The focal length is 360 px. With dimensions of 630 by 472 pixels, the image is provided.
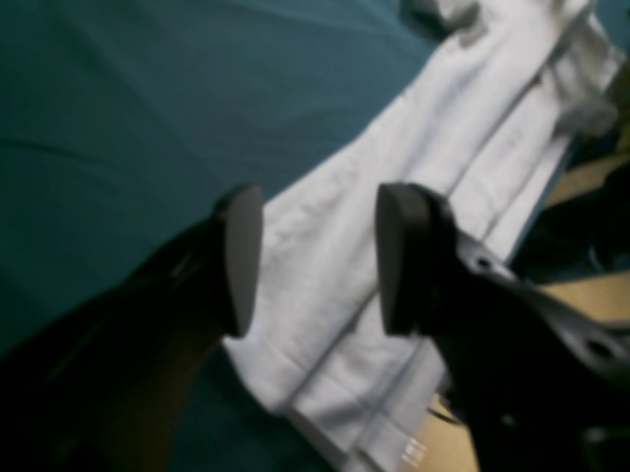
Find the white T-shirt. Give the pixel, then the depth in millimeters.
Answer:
(448,164), 330 millimeters

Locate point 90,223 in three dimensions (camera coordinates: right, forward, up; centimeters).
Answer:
(-13.8, 22.5, 0.8)

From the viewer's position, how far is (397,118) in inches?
12.85

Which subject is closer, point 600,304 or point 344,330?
point 344,330

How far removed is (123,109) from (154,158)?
0.041m

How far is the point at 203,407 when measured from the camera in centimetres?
22.3

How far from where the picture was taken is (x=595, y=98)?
1.504 feet

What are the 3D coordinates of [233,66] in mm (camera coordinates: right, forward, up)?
(-66, 295, 138)

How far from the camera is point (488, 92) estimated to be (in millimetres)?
378

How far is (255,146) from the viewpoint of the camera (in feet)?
0.933

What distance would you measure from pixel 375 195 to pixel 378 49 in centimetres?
17.6

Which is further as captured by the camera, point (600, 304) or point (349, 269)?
point (600, 304)

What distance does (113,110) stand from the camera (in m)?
0.248

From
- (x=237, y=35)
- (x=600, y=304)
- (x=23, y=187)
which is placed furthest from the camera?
(x=600, y=304)

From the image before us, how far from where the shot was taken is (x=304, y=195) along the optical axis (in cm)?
27.4

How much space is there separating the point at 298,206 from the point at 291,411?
0.140 meters

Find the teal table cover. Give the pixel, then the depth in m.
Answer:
(68,118), 0.236 m

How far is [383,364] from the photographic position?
0.247m

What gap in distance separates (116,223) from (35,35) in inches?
5.48
